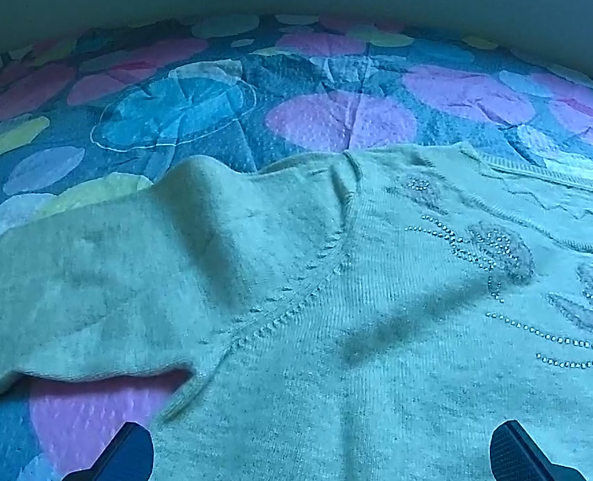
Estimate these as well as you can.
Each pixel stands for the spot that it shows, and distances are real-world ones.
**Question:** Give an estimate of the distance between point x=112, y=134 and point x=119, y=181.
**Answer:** 93 millimetres

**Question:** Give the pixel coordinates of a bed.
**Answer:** x=181, y=104

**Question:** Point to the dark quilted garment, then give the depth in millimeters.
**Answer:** dark quilted garment not found

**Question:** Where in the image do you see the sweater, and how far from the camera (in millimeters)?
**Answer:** x=387, y=399, 153 millimetres

